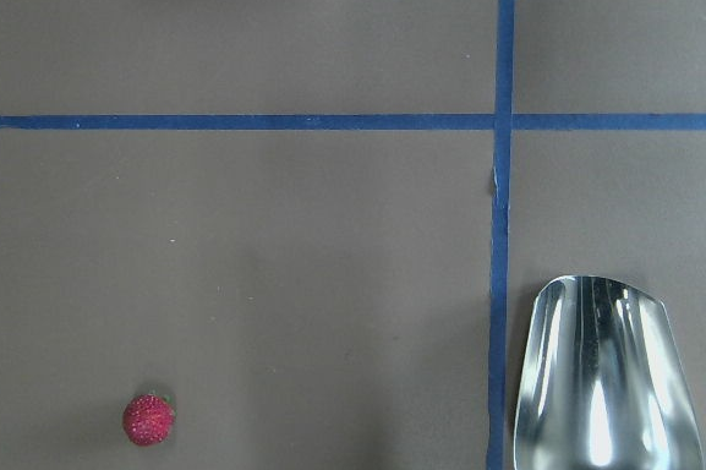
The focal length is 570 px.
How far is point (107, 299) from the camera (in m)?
0.390
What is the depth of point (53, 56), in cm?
40.2
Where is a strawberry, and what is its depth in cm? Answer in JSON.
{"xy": [149, 416], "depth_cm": 35.9}
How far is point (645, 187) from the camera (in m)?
0.339
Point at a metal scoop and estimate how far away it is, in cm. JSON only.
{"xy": [606, 438], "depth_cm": 32.1}
